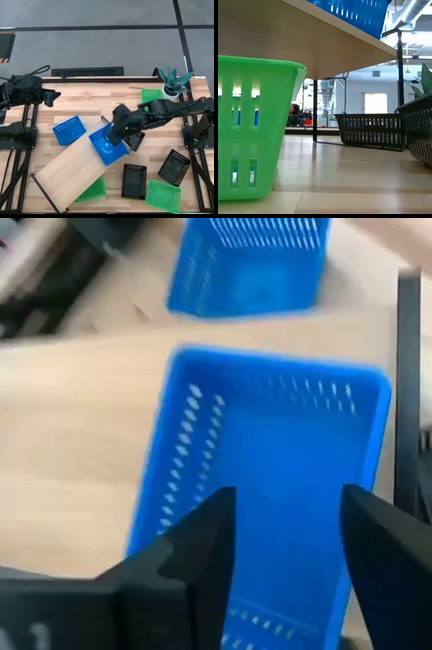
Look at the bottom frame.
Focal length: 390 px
Seen from the wrist camera, the blue basket @ 259,469 is offset from the fingertips by 0.005 m to the left.
Looking down the gripper's axis, the fingertips are behind the blue basket @ 259,469 by 0.128 m.
